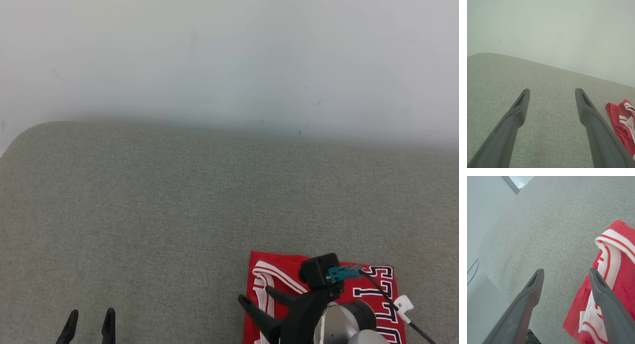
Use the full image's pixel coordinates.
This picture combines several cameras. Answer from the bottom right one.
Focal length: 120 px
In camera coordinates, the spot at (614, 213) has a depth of 8in.
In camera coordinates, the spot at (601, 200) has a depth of 9in.
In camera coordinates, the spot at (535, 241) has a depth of 11in.
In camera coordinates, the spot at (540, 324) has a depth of 7in.
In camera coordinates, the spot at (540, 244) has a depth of 11in.
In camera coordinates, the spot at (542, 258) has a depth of 10in.
